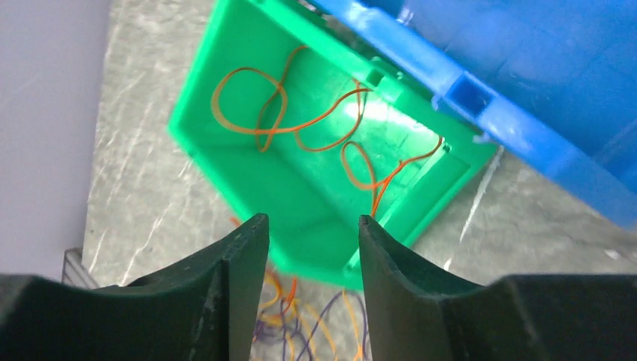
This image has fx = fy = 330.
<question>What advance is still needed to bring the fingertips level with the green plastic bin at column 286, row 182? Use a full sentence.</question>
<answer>Measured along the approach axis, the fingertips are short of the green plastic bin by 7.9 centimeters.</answer>
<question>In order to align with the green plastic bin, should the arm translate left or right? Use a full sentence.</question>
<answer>To grasp the green plastic bin, the jaws have to slide left.</answer>
